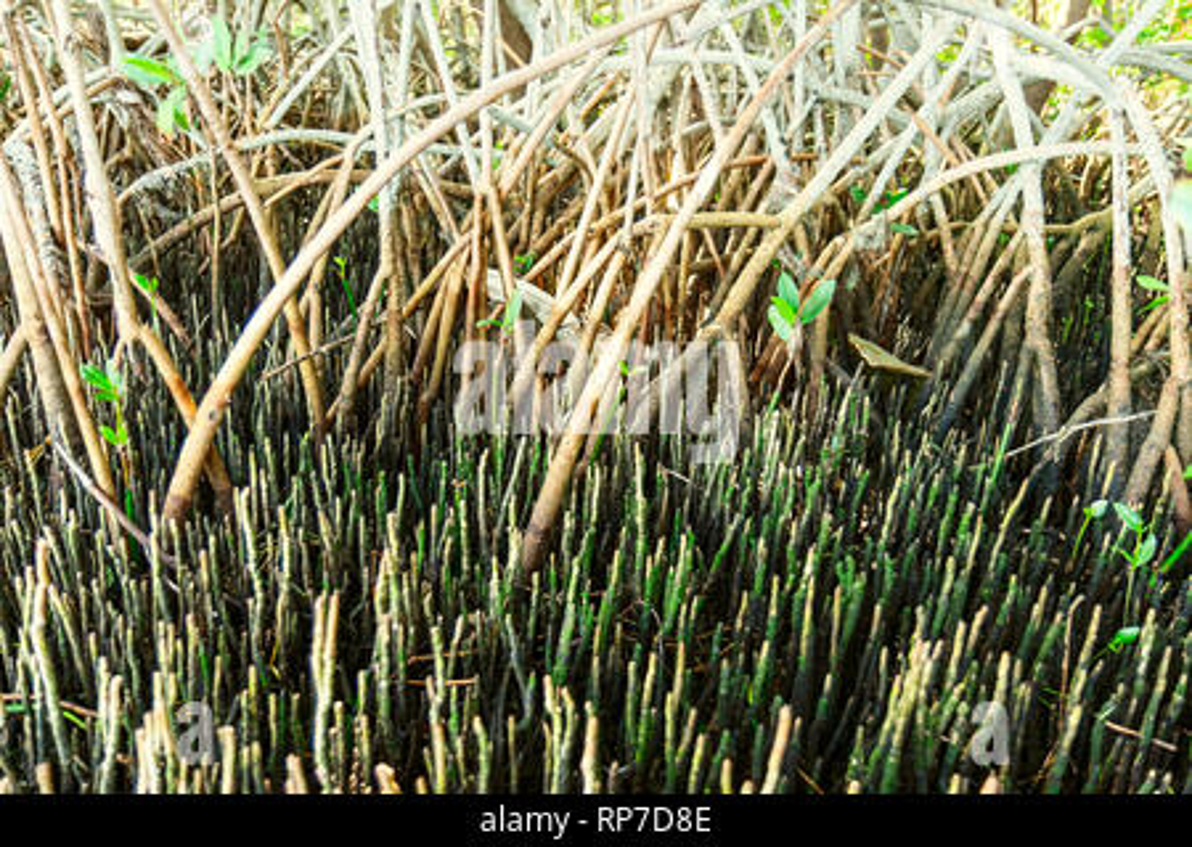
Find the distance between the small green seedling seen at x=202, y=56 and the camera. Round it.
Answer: In this image, the depth of the small green seedling seen at x=202, y=56 is roughly 2.6 metres.
